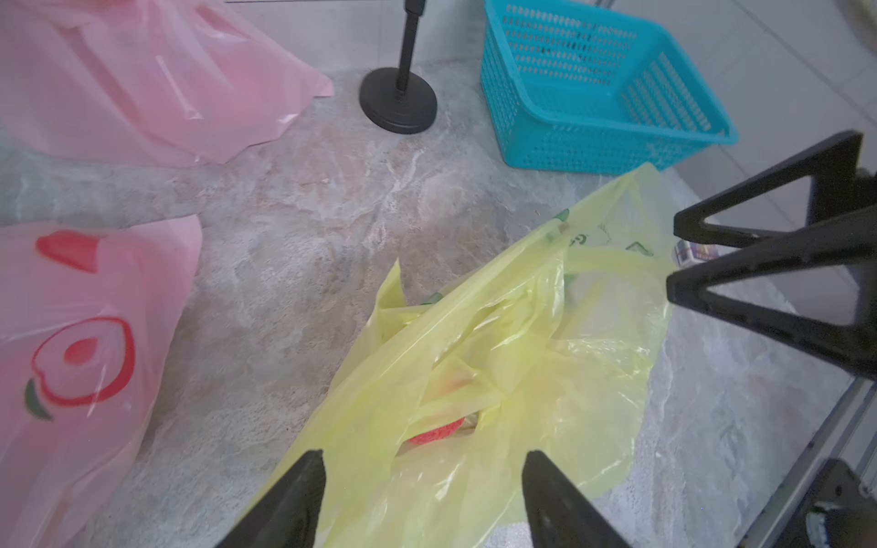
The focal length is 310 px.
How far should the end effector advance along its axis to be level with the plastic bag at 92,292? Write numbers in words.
four inches
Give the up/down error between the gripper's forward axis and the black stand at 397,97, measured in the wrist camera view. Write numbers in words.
up four inches
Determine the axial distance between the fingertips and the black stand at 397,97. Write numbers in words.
seventeen inches
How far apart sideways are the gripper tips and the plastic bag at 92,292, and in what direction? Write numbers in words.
left eight inches
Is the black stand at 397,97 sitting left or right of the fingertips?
left
